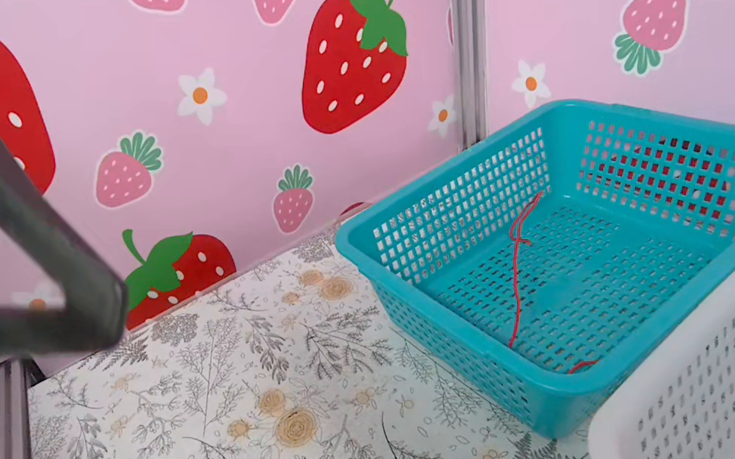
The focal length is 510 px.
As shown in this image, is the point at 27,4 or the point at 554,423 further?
the point at 27,4

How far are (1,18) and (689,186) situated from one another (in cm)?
69.8

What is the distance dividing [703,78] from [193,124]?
0.554 m

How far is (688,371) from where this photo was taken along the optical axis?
0.341m

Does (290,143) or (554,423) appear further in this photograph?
(290,143)

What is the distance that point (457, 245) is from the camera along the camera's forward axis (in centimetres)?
58.4

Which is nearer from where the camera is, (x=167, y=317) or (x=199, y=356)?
(x=199, y=356)

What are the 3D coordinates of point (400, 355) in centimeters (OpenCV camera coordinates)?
(2.8, 11.5, 50.0)

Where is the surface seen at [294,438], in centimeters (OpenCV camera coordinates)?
(-6.7, 17.4, 43.7)

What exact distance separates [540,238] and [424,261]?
0.465 ft

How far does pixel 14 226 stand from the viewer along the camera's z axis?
0.098 meters

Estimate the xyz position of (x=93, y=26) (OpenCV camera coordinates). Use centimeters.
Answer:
(-29.2, -20.2, 50.7)

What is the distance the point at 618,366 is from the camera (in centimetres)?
32.8

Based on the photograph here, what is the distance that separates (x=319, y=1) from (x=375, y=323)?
38.4 cm

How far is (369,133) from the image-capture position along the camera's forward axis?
766 mm

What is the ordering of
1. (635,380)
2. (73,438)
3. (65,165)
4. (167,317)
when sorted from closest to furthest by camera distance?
(635,380), (73,438), (65,165), (167,317)

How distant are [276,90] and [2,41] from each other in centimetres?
30.9

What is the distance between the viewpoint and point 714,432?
14.44 inches

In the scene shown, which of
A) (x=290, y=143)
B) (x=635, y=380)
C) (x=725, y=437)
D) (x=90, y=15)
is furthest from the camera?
(x=290, y=143)

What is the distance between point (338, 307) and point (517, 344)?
0.612 feet

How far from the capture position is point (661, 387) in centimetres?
32.3

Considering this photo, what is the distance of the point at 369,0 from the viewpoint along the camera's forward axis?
2.264ft

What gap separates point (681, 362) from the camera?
0.333 metres
